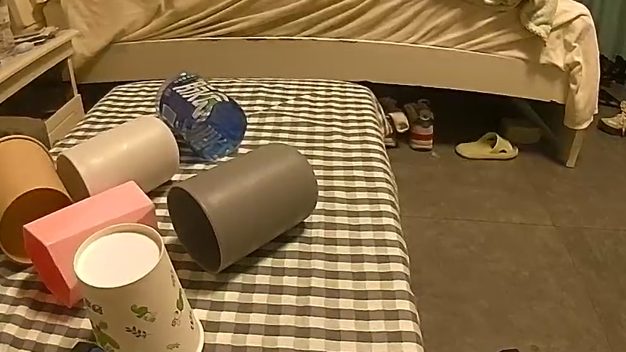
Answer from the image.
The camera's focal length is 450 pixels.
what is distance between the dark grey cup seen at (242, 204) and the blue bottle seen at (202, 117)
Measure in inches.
6.1 inches

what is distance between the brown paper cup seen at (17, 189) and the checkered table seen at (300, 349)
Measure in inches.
9.5 inches

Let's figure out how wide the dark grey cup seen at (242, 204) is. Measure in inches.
2.7 inches

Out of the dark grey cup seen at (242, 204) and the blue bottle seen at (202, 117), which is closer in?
the dark grey cup

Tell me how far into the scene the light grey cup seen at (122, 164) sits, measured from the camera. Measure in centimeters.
36.2 centimeters

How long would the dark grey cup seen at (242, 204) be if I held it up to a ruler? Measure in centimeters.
11.7 centimeters

